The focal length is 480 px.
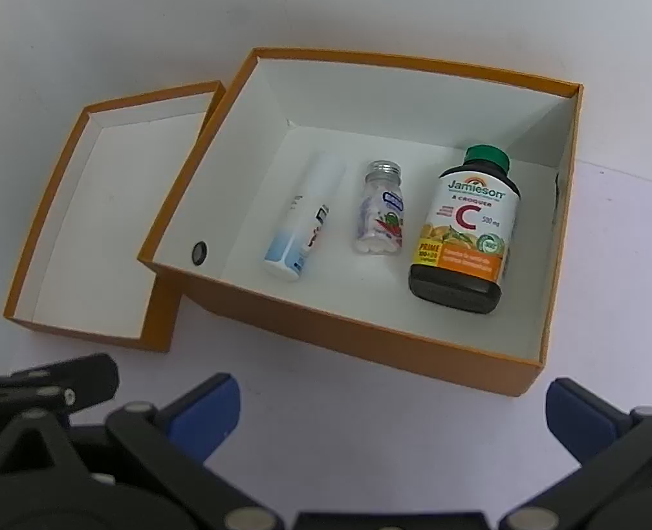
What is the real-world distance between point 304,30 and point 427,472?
1.340ft

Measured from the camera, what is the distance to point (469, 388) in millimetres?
379

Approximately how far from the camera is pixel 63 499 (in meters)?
0.058

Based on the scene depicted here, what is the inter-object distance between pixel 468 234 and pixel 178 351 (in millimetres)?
304

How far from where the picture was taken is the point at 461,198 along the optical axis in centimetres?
37.5

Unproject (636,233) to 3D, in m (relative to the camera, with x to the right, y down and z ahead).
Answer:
(0.297, -0.035, 0.391)

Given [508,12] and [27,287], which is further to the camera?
[27,287]

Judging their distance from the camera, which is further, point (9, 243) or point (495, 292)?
point (9, 243)

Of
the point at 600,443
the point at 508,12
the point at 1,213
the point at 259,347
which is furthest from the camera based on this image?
the point at 1,213

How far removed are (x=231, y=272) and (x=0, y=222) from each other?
0.606 meters

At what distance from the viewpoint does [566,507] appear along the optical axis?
55mm

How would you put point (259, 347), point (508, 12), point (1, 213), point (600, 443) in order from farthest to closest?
1. point (1, 213)
2. point (259, 347)
3. point (508, 12)
4. point (600, 443)

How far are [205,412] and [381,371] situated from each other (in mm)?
313

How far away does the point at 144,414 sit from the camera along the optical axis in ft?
0.299

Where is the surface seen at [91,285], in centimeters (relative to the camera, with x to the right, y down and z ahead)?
(-28.9, 2.1, 53.8)

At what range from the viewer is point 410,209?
1.512ft

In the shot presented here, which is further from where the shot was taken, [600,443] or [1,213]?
[1,213]

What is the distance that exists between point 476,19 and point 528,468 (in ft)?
1.221

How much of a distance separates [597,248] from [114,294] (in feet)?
1.701

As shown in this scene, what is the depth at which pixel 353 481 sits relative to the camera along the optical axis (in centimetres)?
37.7

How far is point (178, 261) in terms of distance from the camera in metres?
0.432

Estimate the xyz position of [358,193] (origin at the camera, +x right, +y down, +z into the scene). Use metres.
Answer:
(0.033, -0.074, 0.491)

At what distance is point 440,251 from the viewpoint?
14.27 inches
